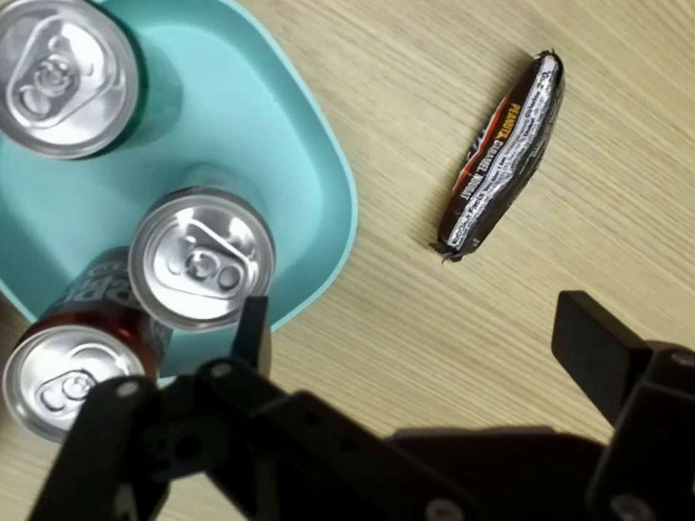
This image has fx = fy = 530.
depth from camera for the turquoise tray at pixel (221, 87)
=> 11.1in.
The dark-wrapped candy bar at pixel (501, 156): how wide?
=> 1.5in.
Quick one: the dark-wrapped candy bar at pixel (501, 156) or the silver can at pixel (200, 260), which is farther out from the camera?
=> The dark-wrapped candy bar.
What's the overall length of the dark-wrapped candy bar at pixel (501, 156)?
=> 4.7in.
